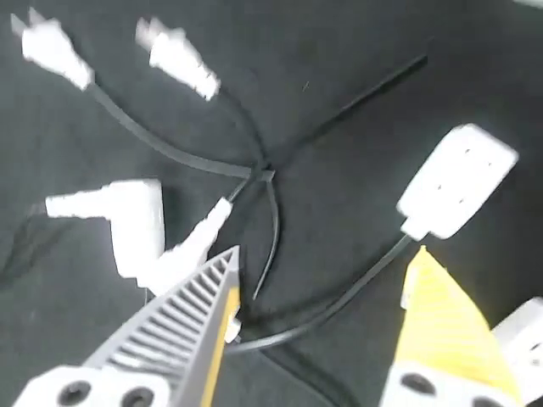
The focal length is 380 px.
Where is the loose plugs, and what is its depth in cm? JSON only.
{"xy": [179, 61], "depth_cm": 21.4}
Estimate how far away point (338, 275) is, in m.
0.21
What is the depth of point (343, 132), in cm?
21.0
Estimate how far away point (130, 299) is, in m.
0.23
